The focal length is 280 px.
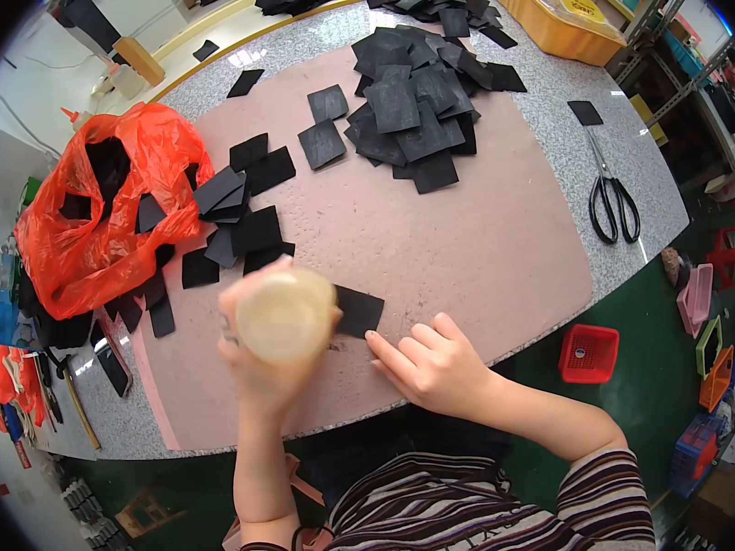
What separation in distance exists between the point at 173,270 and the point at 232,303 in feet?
0.80

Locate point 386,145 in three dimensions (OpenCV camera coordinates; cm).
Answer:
(2.2, -15.7, 31.3)

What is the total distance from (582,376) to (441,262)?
102.9cm

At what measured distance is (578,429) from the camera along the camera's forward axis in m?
0.21

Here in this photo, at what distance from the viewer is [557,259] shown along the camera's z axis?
301 millimetres

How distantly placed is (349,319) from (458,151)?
0.24m

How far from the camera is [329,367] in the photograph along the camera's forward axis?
30.7 centimetres

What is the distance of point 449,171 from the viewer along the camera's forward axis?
30.4cm

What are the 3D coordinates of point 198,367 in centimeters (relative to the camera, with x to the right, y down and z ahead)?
(-23.2, 12.5, 32.2)

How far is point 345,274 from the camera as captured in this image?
12.55 inches

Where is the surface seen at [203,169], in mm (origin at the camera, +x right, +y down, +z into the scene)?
(-240, -155, 340)

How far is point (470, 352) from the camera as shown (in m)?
0.26

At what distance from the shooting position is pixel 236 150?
0.35 m

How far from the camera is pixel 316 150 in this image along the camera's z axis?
13.21 inches

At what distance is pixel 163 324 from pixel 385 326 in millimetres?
318

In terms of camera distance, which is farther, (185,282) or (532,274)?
(185,282)

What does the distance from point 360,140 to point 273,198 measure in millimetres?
130

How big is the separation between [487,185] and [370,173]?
0.15 meters

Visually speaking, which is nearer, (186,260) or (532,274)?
(532,274)

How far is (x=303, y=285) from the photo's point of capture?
0.609 feet
